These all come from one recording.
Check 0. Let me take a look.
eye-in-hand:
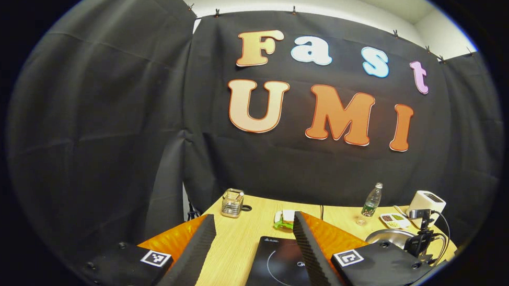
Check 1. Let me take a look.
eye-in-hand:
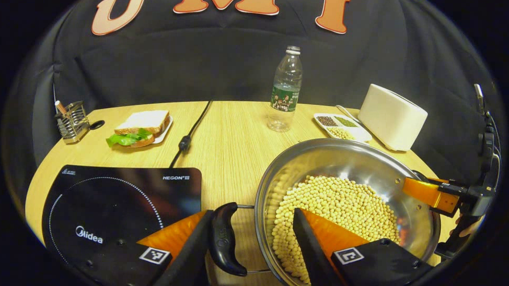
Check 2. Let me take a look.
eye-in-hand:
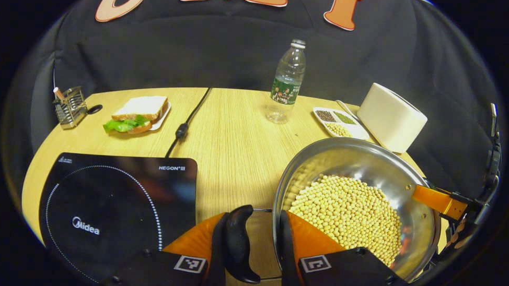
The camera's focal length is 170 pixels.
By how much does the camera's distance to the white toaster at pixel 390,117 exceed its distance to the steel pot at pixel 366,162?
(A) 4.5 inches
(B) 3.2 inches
A
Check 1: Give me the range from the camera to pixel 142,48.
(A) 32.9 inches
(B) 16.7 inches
B
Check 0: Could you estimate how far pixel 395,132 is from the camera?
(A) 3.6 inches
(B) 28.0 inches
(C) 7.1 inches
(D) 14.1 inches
B
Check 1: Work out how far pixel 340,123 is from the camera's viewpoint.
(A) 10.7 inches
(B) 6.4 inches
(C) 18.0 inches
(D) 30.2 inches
C
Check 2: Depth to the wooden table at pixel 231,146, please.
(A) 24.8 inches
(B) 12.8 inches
B
